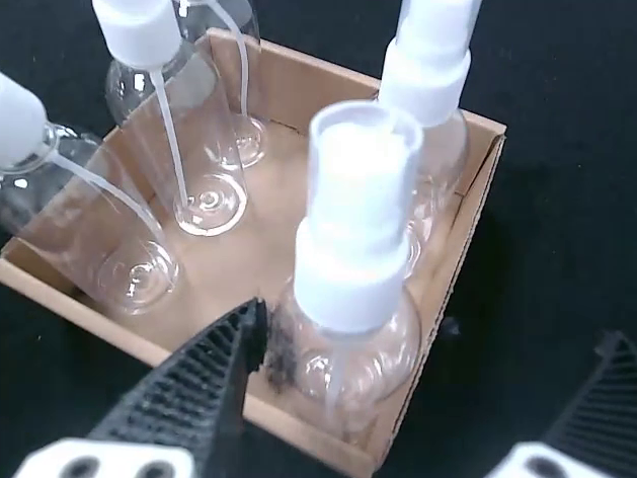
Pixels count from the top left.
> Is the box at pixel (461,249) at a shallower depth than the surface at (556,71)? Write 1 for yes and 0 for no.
1
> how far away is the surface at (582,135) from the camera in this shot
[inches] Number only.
10
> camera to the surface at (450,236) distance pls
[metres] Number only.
0.22
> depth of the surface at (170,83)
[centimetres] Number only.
14
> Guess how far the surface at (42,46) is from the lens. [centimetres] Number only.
28
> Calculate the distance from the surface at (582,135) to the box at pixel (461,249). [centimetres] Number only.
13
